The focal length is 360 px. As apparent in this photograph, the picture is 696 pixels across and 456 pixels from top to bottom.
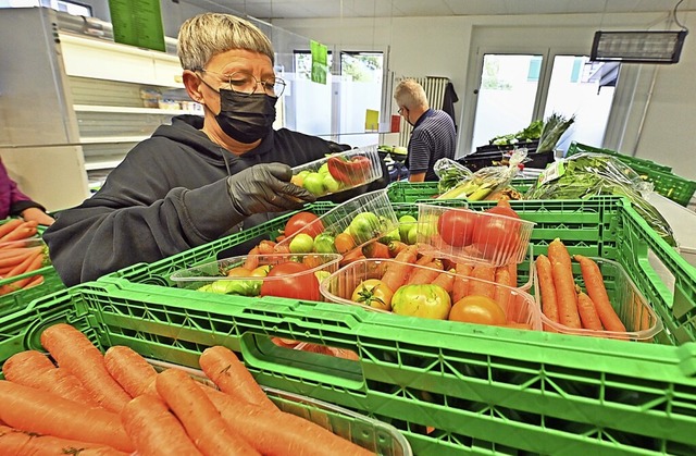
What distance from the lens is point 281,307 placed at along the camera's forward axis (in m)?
0.48

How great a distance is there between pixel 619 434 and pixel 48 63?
342 centimetres

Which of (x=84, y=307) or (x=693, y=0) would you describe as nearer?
(x=84, y=307)

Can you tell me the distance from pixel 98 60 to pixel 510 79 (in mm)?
5193

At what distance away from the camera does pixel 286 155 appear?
156 centimetres

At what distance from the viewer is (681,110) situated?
443cm

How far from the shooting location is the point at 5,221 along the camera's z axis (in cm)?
162

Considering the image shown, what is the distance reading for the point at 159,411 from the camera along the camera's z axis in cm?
47

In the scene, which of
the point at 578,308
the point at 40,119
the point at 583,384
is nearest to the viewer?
the point at 583,384

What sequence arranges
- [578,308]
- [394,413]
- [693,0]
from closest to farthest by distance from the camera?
[394,413]
[578,308]
[693,0]

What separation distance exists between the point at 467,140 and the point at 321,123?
7.86 feet

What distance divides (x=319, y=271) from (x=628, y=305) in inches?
25.4

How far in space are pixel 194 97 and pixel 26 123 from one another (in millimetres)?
2191

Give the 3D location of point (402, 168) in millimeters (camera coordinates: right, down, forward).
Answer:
(645, -702, 4172)

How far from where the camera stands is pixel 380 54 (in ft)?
19.2

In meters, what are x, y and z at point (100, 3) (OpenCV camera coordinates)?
(-2.97, -2.69, 4.27)

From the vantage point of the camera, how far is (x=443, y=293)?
2.06 ft

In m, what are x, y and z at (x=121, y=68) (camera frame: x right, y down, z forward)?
(-2.05, -1.45, 3.22)

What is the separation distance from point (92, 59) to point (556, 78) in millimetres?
5590

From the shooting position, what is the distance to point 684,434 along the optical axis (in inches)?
12.4

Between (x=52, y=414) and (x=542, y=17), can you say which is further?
(x=542, y=17)

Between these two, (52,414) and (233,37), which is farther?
(233,37)

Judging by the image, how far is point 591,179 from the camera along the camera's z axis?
4.66 ft
